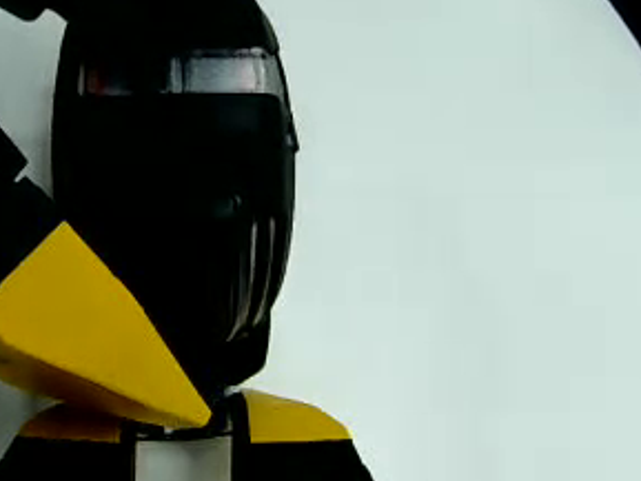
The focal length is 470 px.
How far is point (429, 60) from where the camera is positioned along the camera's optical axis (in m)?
0.21

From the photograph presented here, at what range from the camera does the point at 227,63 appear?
8.4cm

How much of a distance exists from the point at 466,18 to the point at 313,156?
0.14 metres

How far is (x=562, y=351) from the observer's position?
0.17 meters

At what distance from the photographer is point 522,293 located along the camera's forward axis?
17.7 centimetres

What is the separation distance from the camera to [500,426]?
154 millimetres

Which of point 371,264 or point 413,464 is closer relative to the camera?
point 413,464

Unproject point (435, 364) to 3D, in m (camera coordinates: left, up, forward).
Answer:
(-0.041, -0.043, 0.157)

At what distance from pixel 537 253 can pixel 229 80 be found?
6.12 inches

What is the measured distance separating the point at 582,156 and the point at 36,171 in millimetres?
254

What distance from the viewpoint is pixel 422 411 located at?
0.15 metres

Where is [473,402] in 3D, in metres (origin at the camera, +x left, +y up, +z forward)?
(-0.057, -0.058, 0.155)

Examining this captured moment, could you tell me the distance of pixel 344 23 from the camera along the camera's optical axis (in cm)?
20.7

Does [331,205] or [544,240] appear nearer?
[331,205]

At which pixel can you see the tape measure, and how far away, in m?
(176, 154), 0.078 m

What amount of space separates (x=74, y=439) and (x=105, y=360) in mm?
30

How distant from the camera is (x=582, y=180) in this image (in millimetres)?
211

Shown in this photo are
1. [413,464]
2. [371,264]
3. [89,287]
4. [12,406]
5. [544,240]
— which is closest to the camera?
[89,287]
